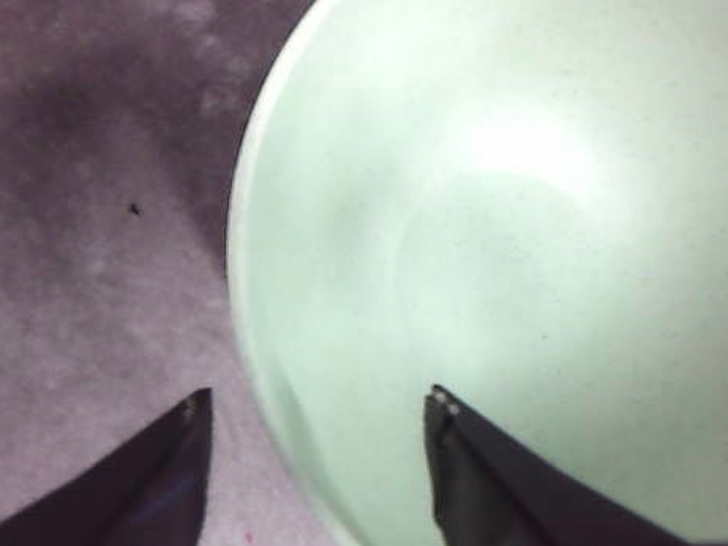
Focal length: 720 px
> Checking: how far is pixel column 370, row 504 from pixel column 165, row 302, in inches? Answer in JSON.
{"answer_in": 4.1}
> Quick one: depth of the matte sage-green ribbed round bowl @ column 529, row 234, in inches? Answer in JSON.
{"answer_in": 9.2}
> Determine the distance from pixel column 714, row 254 to the matte sage-green ribbed round bowl @ column 529, row 234. In inches, please. Answer in JSON.
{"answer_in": 2.0}
> For pixel column 539, row 461 and pixel column 714, row 254, which is farther from the camera? Answer in JSON.
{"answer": "pixel column 714, row 254"}
> For the log: distance between pixel column 397, row 352 and pixel column 539, row 461, in inches? Answer in JSON.
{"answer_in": 4.5}
